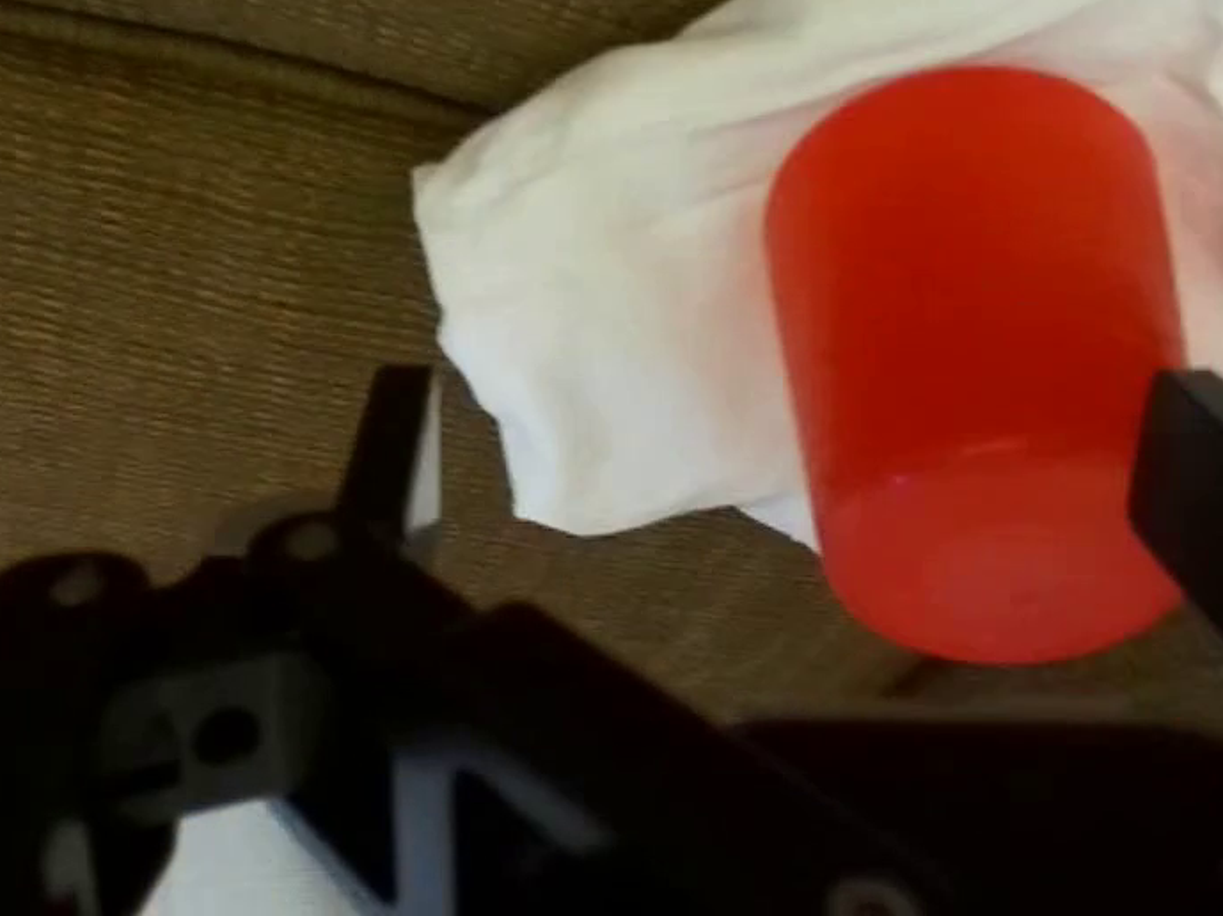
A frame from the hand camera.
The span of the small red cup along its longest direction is 4.1 inches.
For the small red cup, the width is 2.4 inches.
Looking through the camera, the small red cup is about 8.5 inches away.
